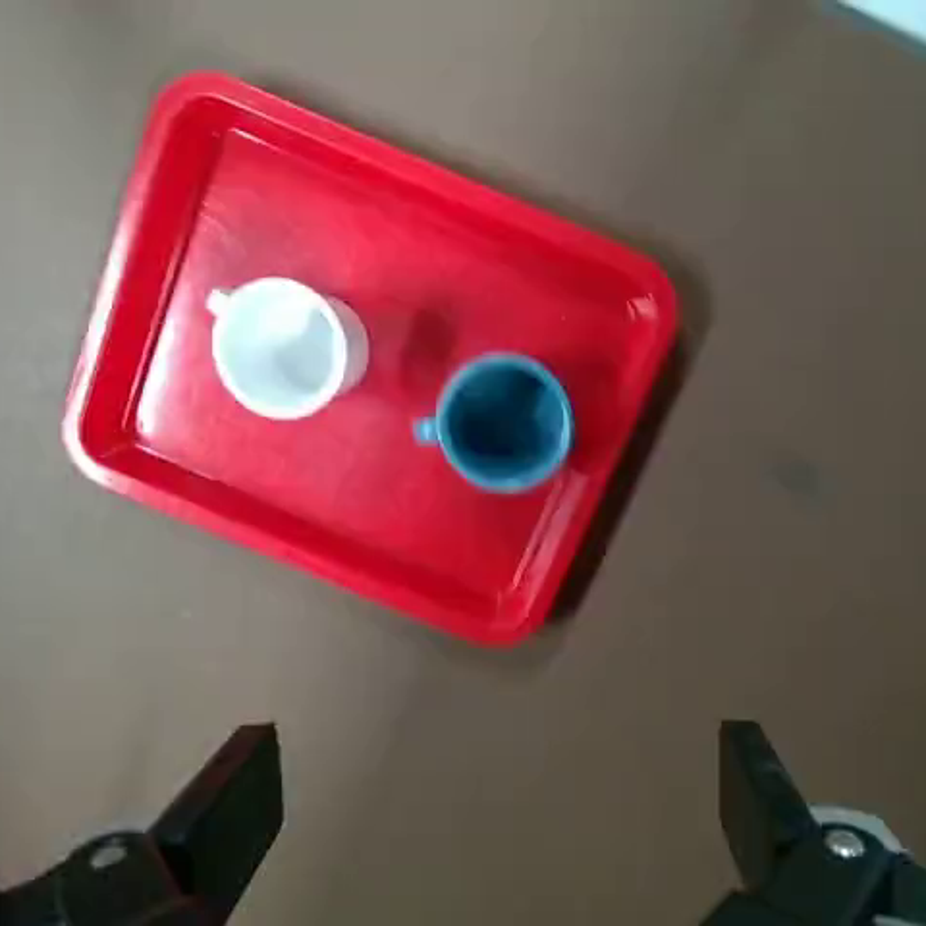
- Along the hand's own axes, what displacement gets it to the red tray seen at 249,188? A rough figure will do.
- 179 millimetres to the left, 192 millimetres up and 334 millimetres forward
- Along the direction of approach, how far does the blue mug seen at 502,423 lie ahead of the tips? A rough figure will do.
- about 333 millimetres
- Is the white cup seen at 288,346 inside 800 millimetres of the manipulator's finger tips? Reply YES or NO.
- YES
- which way to nudge the arm for the blue mug seen at 502,423, left or right
- left
- In the gripper frame, how far must I translate up or down so I'm aligned with the blue mug seen at 502,423? A rough figure will do.
- 44 millimetres up
